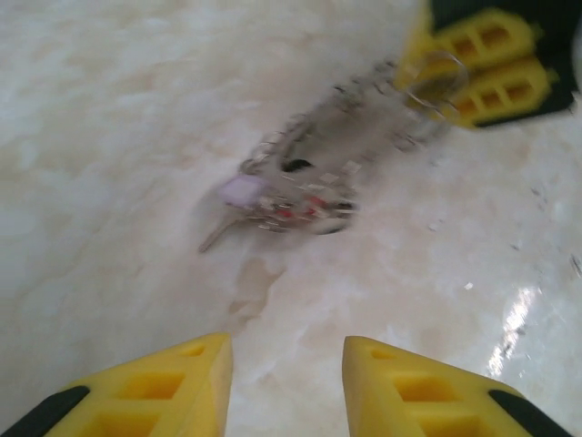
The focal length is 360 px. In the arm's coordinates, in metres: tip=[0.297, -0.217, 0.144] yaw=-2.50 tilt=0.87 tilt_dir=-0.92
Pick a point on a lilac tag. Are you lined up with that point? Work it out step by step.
Lilac tag: at (243, 190)
Spot straight below the gripper: (288, 367)
Gap right in the picture ≈ -0.028 m
Gap up in the picture ≈ 0.097 m
Picture right, in the arm's axes = (cos(yaw), sin(yaw)) = (cos(-2.50), sin(-2.50)) = (-0.801, -0.598)
Picture up, in the arm's axes = (-sin(yaw), cos(yaw)) = (0.598, -0.801)
Move = gap right · picture right + gap up · picture up = -0.028 · (-0.801, -0.598) + 0.097 · (0.598, -0.801) = (0.080, -0.061) m
Target = tip + move = (0.297, -0.217) + (0.080, -0.061) = (0.377, -0.278) m
Length of the move = √(0.080² + (-0.061)²) = 0.101 m
Lined up (within 0.02 m)? 0.101 ≥ 0.02, so no
